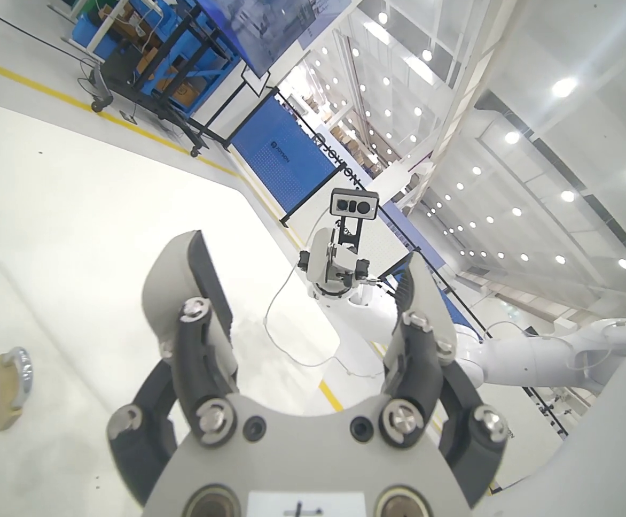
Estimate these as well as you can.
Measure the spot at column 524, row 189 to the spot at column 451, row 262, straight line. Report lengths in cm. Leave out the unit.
237.2

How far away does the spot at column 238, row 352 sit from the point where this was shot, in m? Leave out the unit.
0.400

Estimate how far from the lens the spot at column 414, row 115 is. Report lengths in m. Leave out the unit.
5.566

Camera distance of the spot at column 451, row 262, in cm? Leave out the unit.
662.9

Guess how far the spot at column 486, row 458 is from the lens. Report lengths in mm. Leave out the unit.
63

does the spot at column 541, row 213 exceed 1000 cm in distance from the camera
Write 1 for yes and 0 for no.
0

